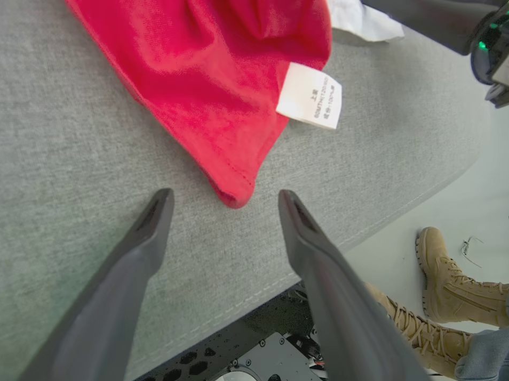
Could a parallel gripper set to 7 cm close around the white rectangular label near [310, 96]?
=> Yes
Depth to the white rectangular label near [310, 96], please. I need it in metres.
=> The depth is 0.132 m.
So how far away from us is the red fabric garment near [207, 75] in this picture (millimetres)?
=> Around 106 mm.
